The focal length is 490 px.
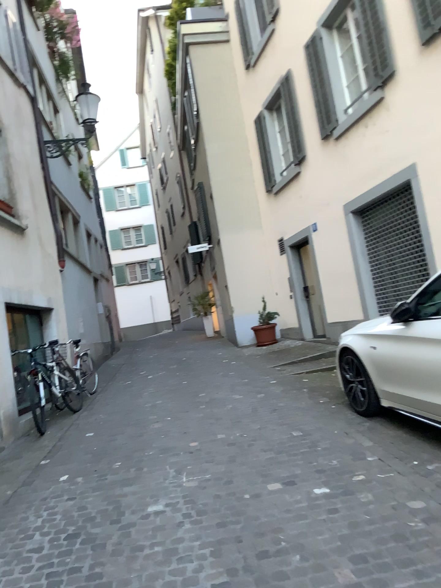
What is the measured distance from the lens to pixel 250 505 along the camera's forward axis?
10.00 ft

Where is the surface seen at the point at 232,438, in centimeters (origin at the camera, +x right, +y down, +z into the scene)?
(11, 138, 445)

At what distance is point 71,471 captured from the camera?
13.6 ft

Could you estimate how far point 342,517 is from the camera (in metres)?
2.76

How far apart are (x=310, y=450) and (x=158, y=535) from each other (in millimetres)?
1506

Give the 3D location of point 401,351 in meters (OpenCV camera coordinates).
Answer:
(1.37, 0.48, 3.64)

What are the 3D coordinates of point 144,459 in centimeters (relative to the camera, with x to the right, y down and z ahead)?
(-64, 148, 419)

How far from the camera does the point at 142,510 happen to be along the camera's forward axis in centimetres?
319

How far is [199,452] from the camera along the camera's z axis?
4.19m

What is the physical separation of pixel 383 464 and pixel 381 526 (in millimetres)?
842

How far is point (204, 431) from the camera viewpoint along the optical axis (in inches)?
188

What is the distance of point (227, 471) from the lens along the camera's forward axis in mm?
3678

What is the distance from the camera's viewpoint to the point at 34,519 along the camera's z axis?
3.30 m

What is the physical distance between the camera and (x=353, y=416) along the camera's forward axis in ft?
15.0
